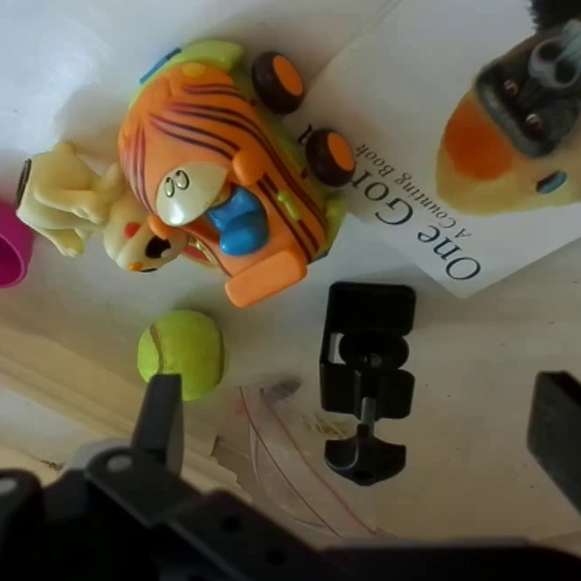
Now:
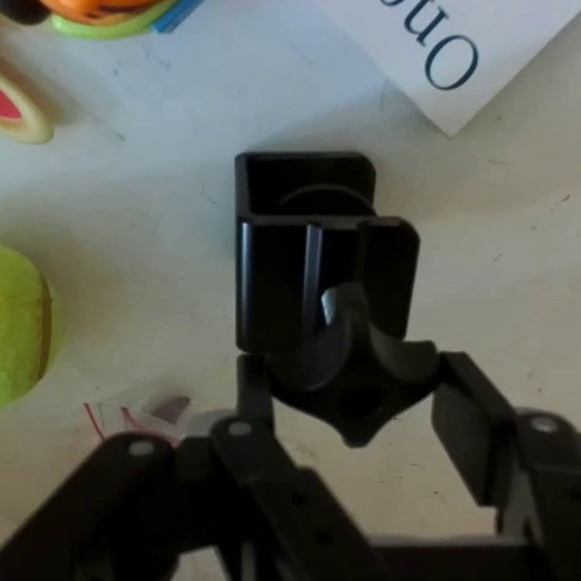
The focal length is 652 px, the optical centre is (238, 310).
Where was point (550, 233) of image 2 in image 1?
[537, 338]
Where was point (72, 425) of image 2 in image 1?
[232, 384]
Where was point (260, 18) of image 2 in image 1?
[350, 229]
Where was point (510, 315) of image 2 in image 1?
[509, 372]
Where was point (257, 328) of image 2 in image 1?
[324, 401]
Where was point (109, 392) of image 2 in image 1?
[257, 374]
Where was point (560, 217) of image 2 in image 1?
[544, 331]
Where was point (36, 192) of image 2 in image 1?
[220, 287]
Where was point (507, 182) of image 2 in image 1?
[507, 312]
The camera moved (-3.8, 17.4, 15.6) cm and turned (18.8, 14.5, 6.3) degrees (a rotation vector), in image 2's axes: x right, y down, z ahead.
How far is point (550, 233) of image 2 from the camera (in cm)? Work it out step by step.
In image 1: (537, 338)
Lens distortion: small
With the camera's turn undone = (537, 338) rotated by (-18.8, -14.5, -6.3) degrees = (378, 528)
Parallax in y = 528 - 233 = 295 px
Pixels from centre = 528 - 310 = 218 px
Depth = (focal length * move down - pixels from centre * move ahead) / parallax = (652 * 17.4 - 218 * 15.6) / 295 = (11344.8 - 3400.8) / 295 = 7944 / 295 = 26.9 cm
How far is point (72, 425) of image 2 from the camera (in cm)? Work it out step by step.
In image 1: (232, 384)
Lens distortion: small
With the camera's turn undone = (232, 384) rotated by (-18.8, -14.5, -6.3) degrees = (75, 636)
Parallax in y = 636 - 425 = 211 px
Pixels from centre = 636 - 310 = 326 px
Depth = (focal length * move down - pixels from centre * move ahead) / parallax = (652 * 17.4 - 326 * 15.6) / 211 = (11344.8 - 5085.6) / 211 = 6259.2 / 211 = 29.7 cm
